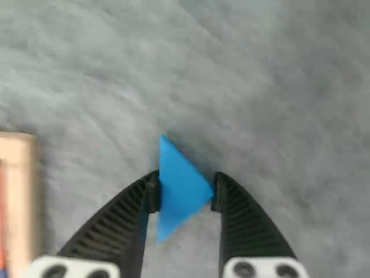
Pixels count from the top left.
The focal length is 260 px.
From the viewpoint of this photo, the spot at pixel <144, 45> is 0.11 m away.
The vector from the spot at pixel <320, 214> to the blue triangle at <180, 188> has a length of 0.08 m.
Measured from the camera, the blue triangle at <180, 188> is 0.12 m away.
